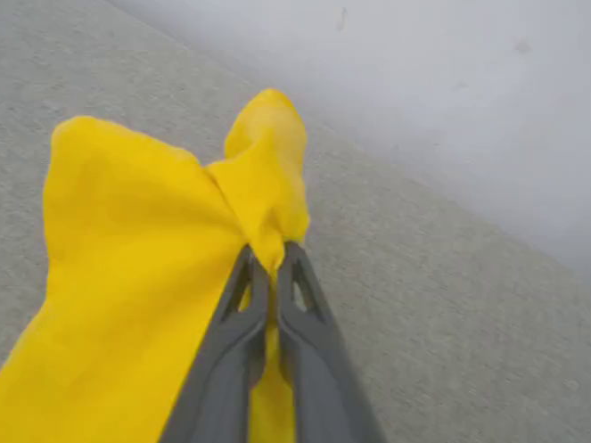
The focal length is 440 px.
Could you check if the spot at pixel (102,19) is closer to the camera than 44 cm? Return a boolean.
True
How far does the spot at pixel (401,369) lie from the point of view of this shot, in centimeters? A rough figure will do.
I'd estimate 21 cm.
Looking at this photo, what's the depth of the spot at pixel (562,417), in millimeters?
Its depth is about 228 mm.
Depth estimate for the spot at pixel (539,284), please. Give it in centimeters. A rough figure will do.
27 cm, roughly.
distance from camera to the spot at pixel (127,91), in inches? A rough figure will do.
Somewhere near 10 in.
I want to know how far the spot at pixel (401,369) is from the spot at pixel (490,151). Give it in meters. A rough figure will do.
That's roughly 0.21 m.
